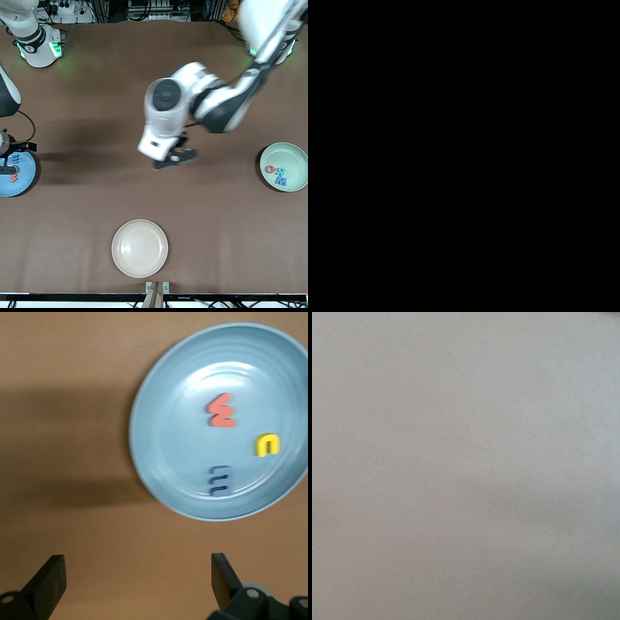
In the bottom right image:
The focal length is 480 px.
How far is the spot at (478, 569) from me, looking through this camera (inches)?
The spot at (478, 569) sits about 15.1 in away.
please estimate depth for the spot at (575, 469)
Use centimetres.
The spot at (575, 469) sits about 38.4 cm away.
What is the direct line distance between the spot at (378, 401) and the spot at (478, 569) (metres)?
About 0.152 m apart.
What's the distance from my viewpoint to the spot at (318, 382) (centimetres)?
34.3 cm, roughly.
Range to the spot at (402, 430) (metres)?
I'd estimate 0.358 m.
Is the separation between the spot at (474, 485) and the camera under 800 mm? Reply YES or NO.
YES
